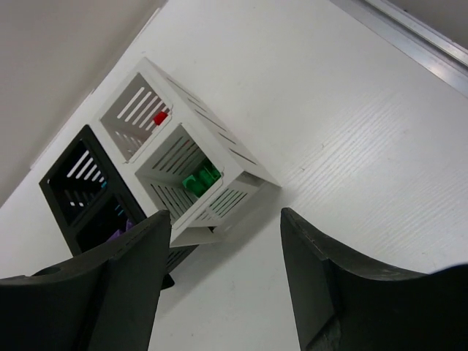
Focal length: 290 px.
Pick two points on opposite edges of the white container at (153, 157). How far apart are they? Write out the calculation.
True size ≈ 19.8 cm
Edges: (112, 93), (227, 217)
Size in the image = √((227 − 112)² + (217 − 93)²) = 169 px
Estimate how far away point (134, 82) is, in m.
0.331
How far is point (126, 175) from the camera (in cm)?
30.9
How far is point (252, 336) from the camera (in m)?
0.360
